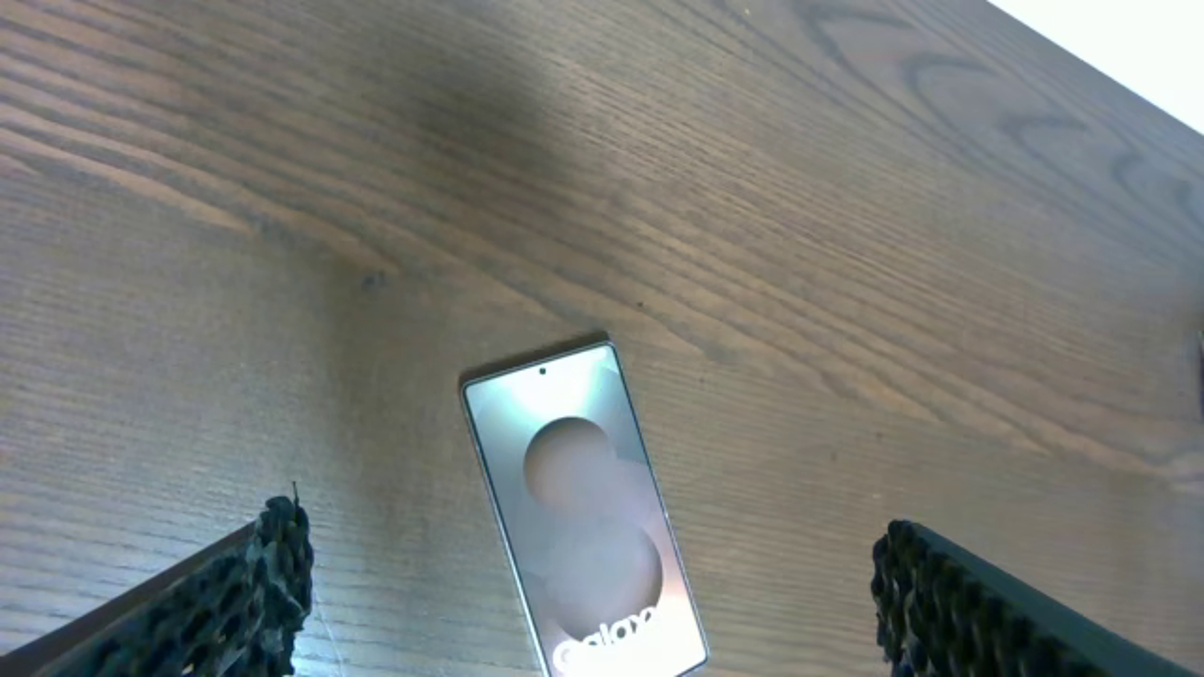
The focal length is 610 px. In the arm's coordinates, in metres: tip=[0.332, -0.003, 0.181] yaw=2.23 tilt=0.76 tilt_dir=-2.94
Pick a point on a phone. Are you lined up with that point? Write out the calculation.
Phone: at (578, 506)
Going straight down, the gripper lands at: (430, 498)
Offset right in the picture: about 0.065 m
Offset up in the picture: about -0.004 m
Picture right, in the arm's axes = (cos(yaw), sin(yaw)) = (cos(2.23), sin(2.23)) = (-0.612, 0.790)
Picture up, in the arm's axes = (-sin(yaw), cos(yaw)) = (-0.790, -0.612)
Move = offset right * picture right + offset up * picture up = 0.065 * (-0.612, 0.790) + (-0.004) * (-0.790, -0.612) = (-0.037, 0.054) m
Goal = tip + move = (0.332, -0.003) + (-0.037, 0.054) = (0.295, 0.051) m
Distance to move = sqrt((-0.037)^2 + 0.054^2) = 0.065 m
Lined up (within 0.02 m)? 0.065 >= 0.02, so no
